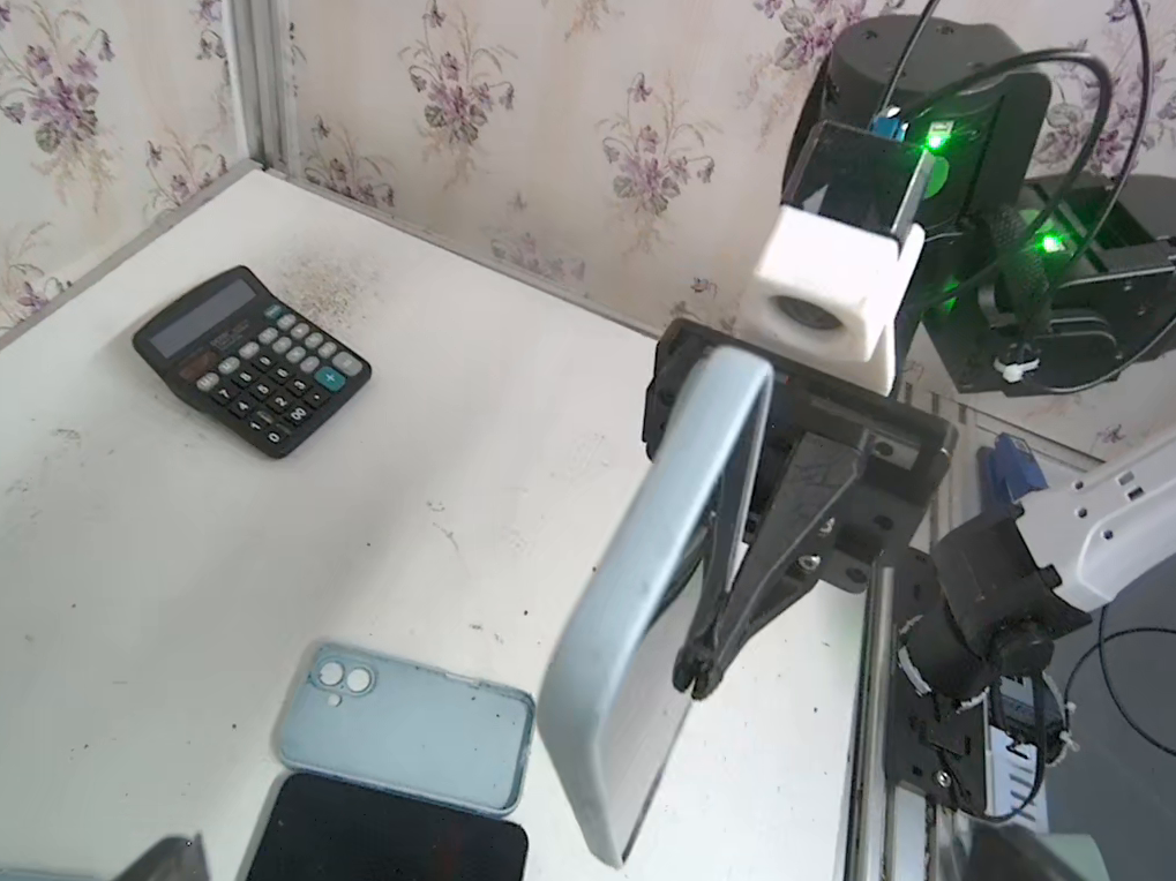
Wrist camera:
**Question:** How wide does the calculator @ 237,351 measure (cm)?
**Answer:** Approximately 15 centimeters

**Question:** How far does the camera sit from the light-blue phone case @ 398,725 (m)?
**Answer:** Approximately 0.49 meters

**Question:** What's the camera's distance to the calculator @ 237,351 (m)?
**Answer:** Approximately 0.63 meters

